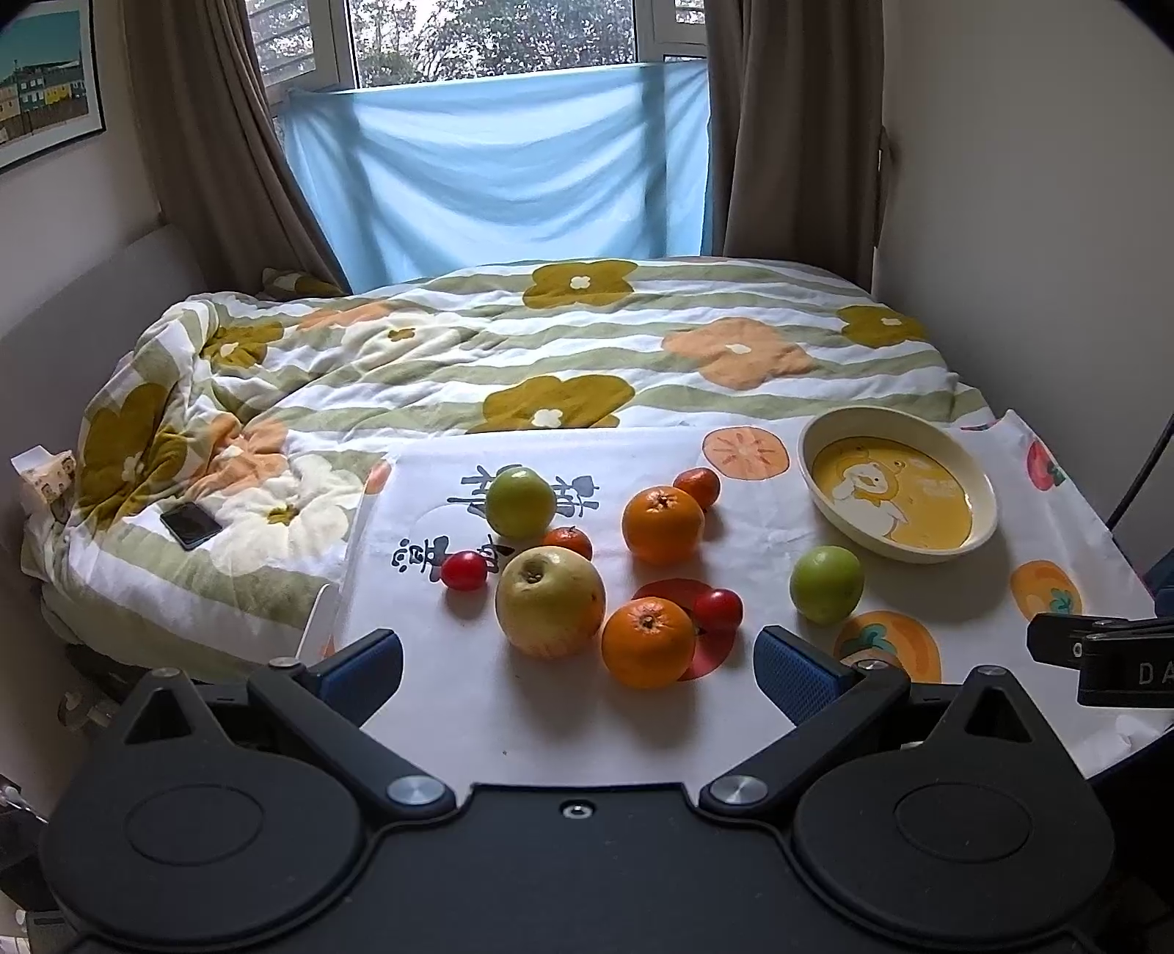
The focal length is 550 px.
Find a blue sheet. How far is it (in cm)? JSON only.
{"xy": [500, 169], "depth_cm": 142.0}
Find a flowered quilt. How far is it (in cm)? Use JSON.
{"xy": [514, 346], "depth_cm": 108.9}
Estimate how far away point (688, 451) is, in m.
0.503
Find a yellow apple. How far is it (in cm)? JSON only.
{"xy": [551, 602], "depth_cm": 32.4}
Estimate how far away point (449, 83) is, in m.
1.218
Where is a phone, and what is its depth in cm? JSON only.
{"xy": [189, 525], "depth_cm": 74.8}
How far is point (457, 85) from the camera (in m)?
1.226
